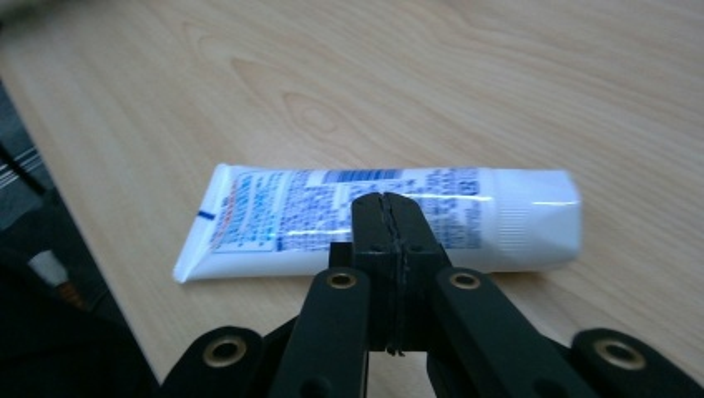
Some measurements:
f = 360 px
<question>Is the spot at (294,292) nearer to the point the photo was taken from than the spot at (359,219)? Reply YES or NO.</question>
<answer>NO</answer>
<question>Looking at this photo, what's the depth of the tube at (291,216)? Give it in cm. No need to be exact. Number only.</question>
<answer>14</answer>
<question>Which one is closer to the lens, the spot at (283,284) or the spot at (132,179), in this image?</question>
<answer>spot at (283,284)</answer>
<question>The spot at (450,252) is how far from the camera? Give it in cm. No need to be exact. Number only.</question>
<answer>12</answer>
